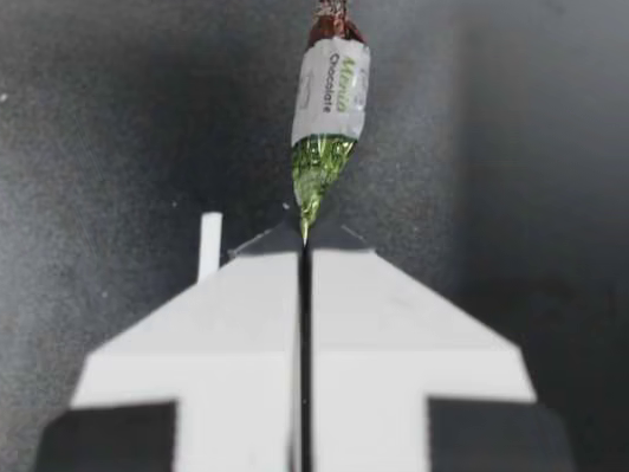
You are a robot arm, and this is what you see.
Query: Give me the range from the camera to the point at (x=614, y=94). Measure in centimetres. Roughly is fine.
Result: Depth: 41 cm.
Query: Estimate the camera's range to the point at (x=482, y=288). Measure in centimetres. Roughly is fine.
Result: Somewhere near 37 cm.
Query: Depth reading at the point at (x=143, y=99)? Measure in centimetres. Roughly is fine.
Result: It's about 37 cm away.
